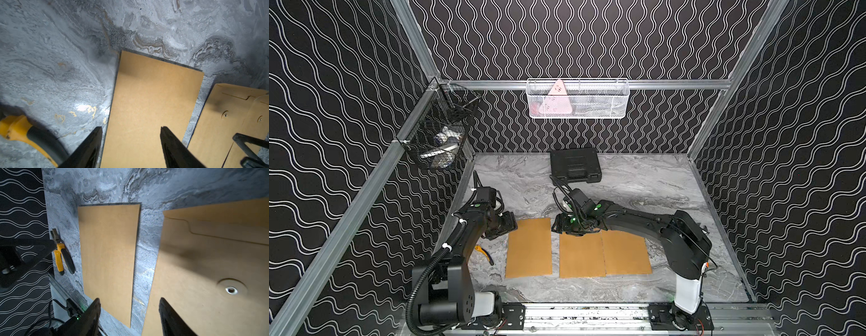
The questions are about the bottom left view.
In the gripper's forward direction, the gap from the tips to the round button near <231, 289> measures 12 mm.
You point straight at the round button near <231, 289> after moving 110 mm right and 6 mm up.
